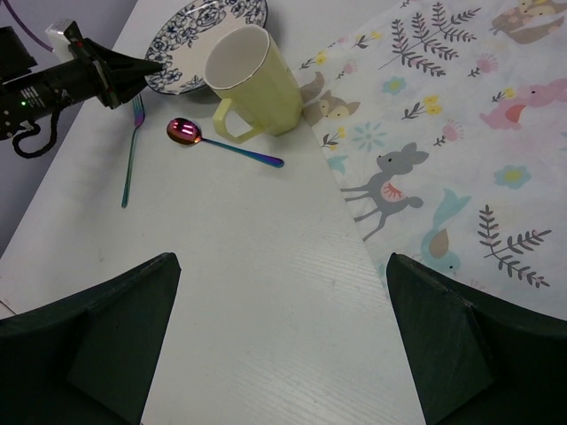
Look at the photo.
From where the camera sits, does the surface at <97, 312> lie nearer than the surface at <525, 359>? Return JSON.

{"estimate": false}

Need depth of the surface at <457, 19> from the camera. [centimetres] No need to be exact. Return JSON.

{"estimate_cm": 38}

How far does the camera sit from the surface at <214, 249> in centimetres? No need to be exact. Return JSON.

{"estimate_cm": 42}

I need the actual distance from the surface at <214, 249> to the surface at <210, 38>, not the on-screen one. [centimetres] No need to be exact. Return JSON.

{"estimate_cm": 34}

